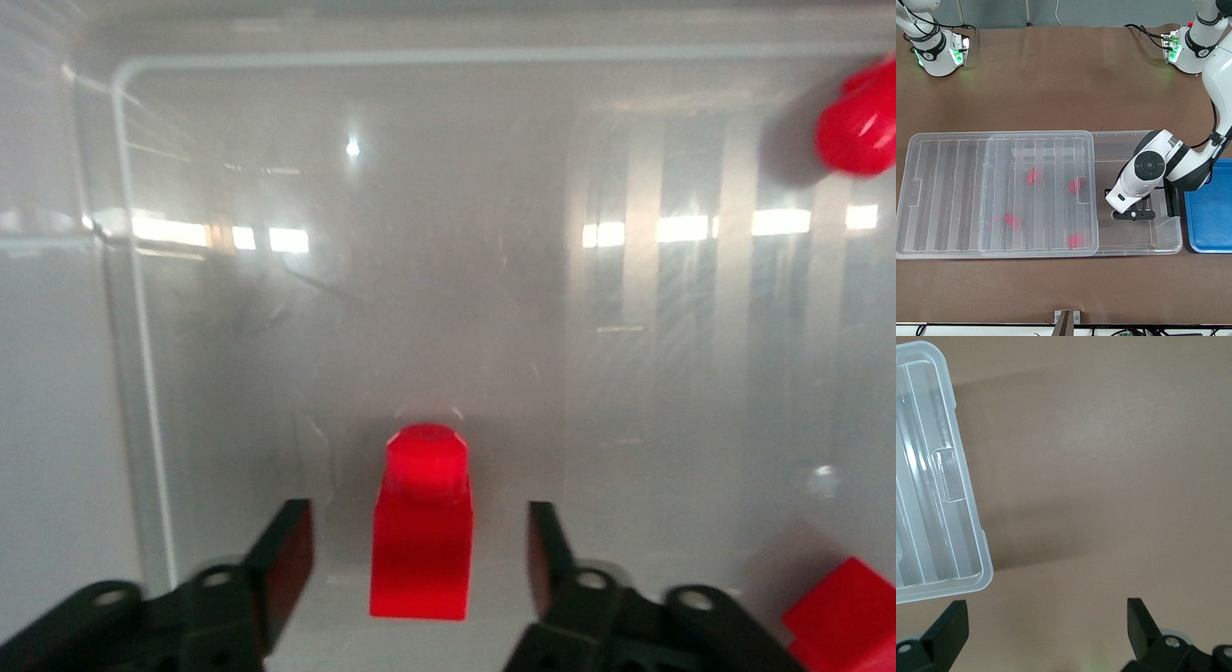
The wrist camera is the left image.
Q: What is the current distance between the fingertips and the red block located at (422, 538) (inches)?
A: 0.3 in
